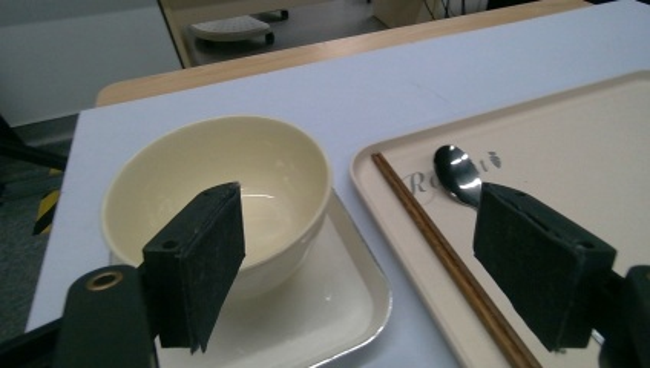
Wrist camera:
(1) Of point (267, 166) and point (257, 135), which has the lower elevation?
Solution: point (267, 166)
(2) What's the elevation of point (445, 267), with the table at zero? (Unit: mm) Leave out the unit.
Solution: 0
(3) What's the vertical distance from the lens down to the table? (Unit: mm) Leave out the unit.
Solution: 196
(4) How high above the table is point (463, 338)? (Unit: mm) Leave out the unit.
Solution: 0
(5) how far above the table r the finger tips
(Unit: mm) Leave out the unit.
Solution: 121
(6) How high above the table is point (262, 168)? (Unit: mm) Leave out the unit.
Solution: 33
